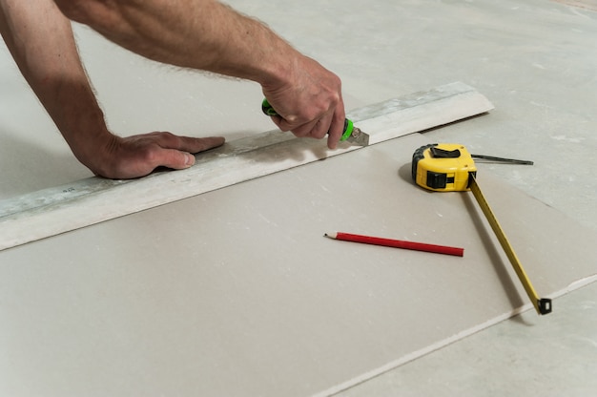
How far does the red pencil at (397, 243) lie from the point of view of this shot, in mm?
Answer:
1328mm or so.
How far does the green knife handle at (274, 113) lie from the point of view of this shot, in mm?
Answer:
1443mm or so.
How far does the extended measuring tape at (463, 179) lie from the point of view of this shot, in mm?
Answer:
1424mm or so.
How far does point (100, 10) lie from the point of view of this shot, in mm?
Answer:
1182mm or so.
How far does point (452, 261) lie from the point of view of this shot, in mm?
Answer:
1308mm or so.
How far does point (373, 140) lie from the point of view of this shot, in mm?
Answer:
1571mm or so.
